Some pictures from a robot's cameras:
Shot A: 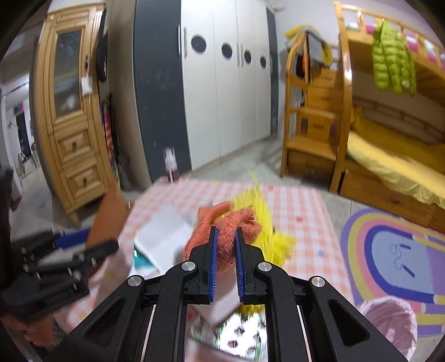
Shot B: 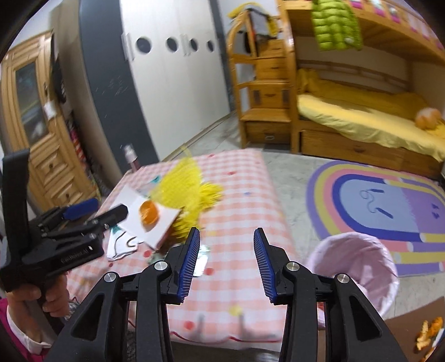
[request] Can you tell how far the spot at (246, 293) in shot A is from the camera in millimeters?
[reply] Approximately 59 mm
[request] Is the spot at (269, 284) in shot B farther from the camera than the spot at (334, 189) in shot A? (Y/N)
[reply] N
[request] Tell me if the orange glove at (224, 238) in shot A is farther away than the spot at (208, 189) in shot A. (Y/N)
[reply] N
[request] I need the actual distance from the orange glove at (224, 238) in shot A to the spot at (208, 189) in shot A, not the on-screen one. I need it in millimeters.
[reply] Approximately 316 mm
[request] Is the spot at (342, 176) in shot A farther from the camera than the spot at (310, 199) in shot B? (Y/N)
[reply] Y
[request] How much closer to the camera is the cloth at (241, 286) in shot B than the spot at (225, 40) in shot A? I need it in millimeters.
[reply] 1051 mm
